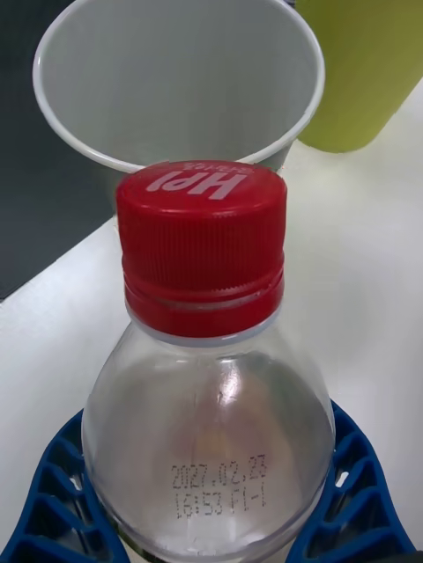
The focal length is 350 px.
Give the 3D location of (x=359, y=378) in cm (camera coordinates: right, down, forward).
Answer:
(16.9, 10.9, 39.1)

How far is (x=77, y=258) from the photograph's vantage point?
0.437 meters

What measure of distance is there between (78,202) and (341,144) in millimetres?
375

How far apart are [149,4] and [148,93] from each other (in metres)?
0.081

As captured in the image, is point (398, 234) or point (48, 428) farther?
point (398, 234)

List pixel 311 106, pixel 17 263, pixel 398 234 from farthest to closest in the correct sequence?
pixel 398 234 → pixel 17 263 → pixel 311 106

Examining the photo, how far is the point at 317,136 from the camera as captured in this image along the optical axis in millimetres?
491

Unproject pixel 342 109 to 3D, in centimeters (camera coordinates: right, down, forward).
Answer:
(16.8, -22.1, 43.5)

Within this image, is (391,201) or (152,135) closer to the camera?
(152,135)

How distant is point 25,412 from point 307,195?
43.8cm

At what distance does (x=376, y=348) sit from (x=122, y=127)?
1.257 ft

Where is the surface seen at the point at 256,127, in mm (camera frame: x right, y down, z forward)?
(49, -168, 371)

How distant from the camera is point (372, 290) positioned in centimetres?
43.0

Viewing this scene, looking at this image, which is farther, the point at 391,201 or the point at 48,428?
the point at 391,201

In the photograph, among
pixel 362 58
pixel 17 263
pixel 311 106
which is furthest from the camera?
pixel 17 263

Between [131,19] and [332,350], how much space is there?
15.31 inches

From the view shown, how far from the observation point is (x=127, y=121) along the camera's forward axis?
376 millimetres

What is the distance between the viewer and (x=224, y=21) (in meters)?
0.308

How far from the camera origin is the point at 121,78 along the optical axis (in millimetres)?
336

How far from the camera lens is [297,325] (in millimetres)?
412

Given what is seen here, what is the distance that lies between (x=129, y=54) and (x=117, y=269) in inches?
9.09

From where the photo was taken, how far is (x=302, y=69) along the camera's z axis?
270 mm

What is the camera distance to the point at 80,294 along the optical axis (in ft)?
1.379
